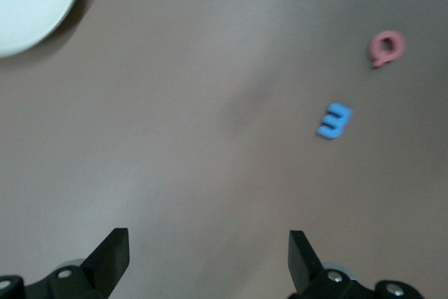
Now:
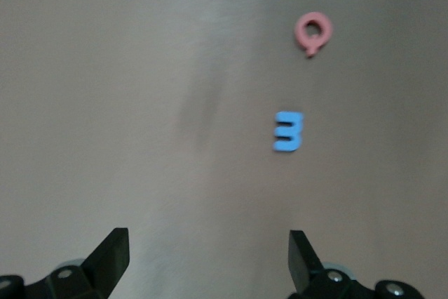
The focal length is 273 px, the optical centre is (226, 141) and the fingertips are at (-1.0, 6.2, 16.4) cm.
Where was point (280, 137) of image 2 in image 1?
[325, 124]
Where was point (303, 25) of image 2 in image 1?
[377, 41]
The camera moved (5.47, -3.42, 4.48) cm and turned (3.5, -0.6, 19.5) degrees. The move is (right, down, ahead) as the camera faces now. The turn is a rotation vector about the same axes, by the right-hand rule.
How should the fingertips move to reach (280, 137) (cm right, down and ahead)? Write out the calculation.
In image 1: (325, 124)
Lens distortion: small
Without the rotation = (325, 124) rotated by (-3.5, 0.6, -19.5) degrees = (319, 108)
Shift in x = 319 − 280 = 39 px
Pixels from centre = 319 − 226 = 93 px
Depth = (focal length × move right − pixels from centre × move ahead) ÷ shift = (273 × 5.47 − 93 × 4.48) ÷ 39 = (1493.31 − 416.64) ÷ 39 = 1076.67 ÷ 39 = 27.6 cm
Right of the camera = (x − centre x) × depth ÷ focal length = (280 − 226) × 27.6 ÷ 273 = 5.5 cm
Down from the camera = (y − centre y) × depth ÷ focal length = (137 − 141) × 27.6 ÷ 273 = -0.4 cm
Offset = (right, down, depth) − fingertips = (5.5, -0.4, 27.6) − (-1.0, 6.2, 16.4) = (6.5, -6.6, 11.2) cm
Between the fingers? no
